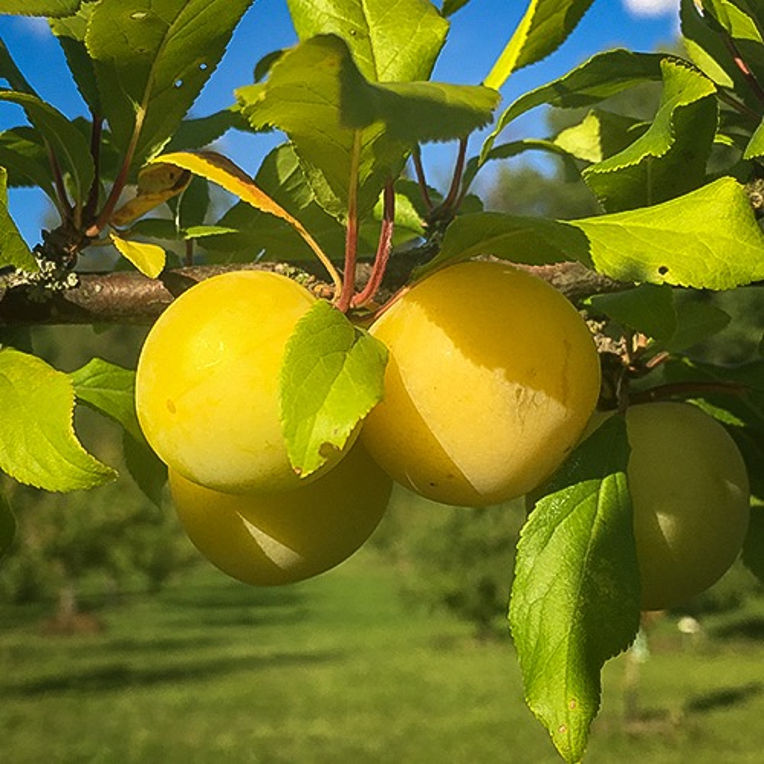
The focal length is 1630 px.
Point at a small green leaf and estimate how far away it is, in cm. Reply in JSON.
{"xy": [356, 106], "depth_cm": 23.2}
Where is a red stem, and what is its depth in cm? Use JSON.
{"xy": [350, 233], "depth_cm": 29.3}
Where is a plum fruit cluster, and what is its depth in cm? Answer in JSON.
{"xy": [425, 427], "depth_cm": 28.2}
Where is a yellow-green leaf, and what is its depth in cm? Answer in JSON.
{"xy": [243, 191], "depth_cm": 29.9}
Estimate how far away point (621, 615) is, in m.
0.302
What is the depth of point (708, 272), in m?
0.272
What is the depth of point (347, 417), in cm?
25.7
